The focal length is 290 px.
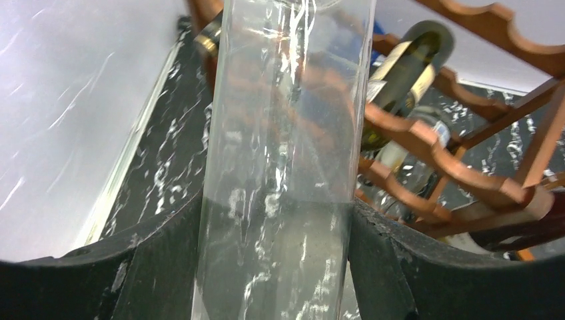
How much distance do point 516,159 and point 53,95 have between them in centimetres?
79.0

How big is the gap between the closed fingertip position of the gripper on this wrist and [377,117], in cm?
19.6

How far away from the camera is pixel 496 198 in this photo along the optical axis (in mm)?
269

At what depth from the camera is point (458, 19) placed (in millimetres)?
366

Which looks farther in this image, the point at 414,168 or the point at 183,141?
the point at 183,141

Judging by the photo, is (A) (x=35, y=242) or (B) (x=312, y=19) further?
(A) (x=35, y=242)

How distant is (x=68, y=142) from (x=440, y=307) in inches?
19.18

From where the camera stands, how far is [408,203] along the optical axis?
1.256ft

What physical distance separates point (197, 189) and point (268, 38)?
43.7 cm

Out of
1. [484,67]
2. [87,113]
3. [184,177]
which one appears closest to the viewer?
[87,113]

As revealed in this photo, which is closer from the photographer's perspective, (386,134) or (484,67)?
(386,134)

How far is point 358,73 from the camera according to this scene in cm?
11.1

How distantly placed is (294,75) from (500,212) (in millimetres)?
283

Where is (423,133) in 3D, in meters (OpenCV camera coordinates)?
(0.139, -0.028, 0.273)

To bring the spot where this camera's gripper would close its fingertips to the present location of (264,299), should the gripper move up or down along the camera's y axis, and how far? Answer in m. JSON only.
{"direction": "down", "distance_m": 0.032}

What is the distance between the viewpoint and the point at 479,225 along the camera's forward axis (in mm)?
309

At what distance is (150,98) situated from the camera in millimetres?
569

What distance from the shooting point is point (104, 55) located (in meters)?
0.441

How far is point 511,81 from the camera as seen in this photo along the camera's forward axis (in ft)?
2.000

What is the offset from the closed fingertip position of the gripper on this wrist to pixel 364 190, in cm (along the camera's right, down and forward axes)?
(15.4, 3.0, 34.8)

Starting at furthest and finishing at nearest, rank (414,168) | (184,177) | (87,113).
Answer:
(184,177) → (414,168) → (87,113)

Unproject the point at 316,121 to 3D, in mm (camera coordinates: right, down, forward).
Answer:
(14, -15, 106)

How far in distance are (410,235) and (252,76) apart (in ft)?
0.250

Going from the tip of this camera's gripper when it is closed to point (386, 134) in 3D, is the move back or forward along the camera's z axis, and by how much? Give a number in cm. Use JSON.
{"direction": "forward", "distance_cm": 15.3}

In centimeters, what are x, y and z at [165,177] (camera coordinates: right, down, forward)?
(-20.0, 2.6, 51.4)

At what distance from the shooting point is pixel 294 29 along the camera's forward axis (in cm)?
10.4
